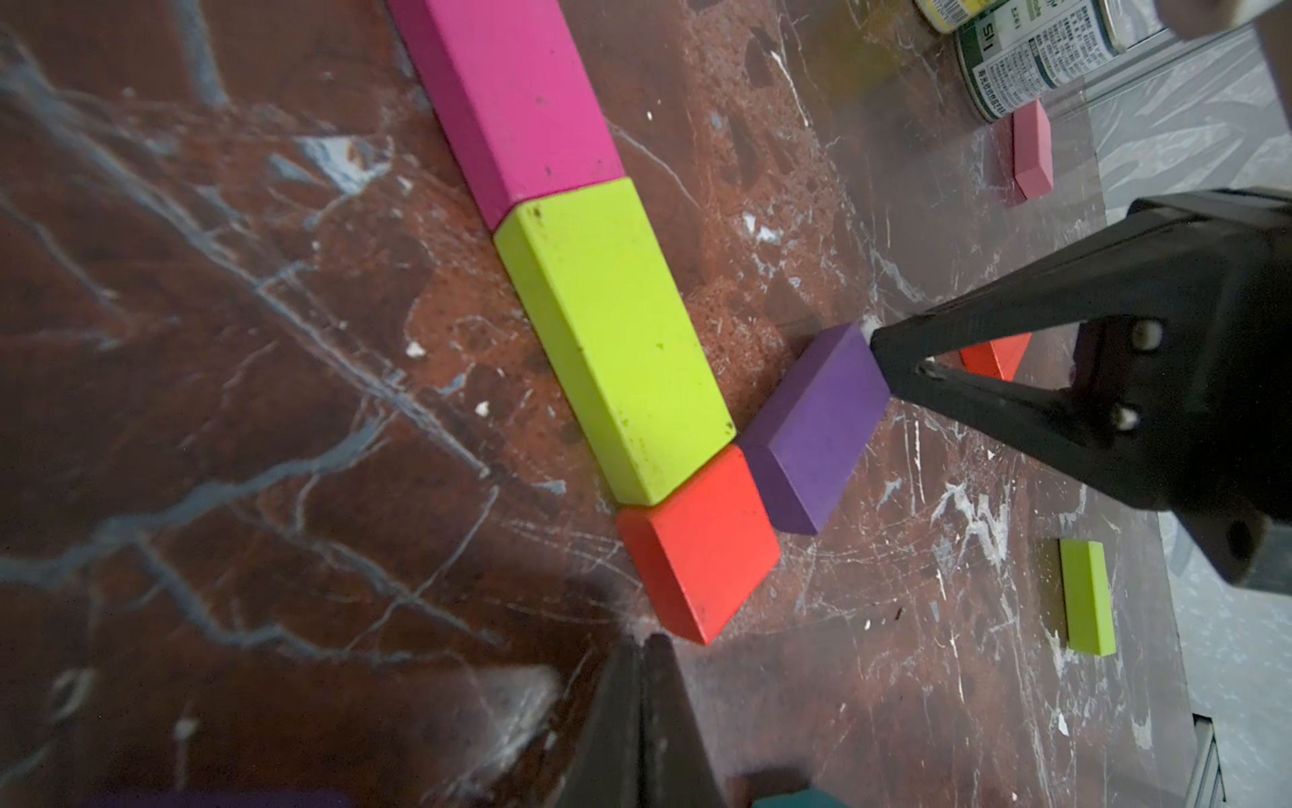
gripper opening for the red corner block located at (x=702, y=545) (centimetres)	3.3
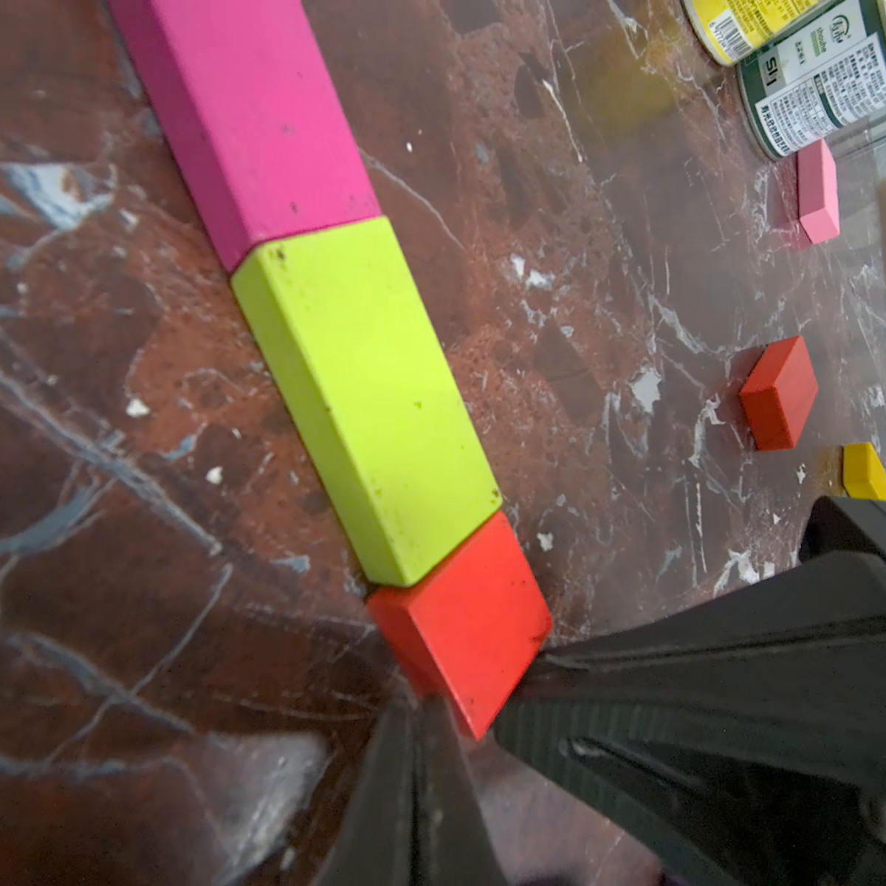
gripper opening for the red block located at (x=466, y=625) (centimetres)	3.2
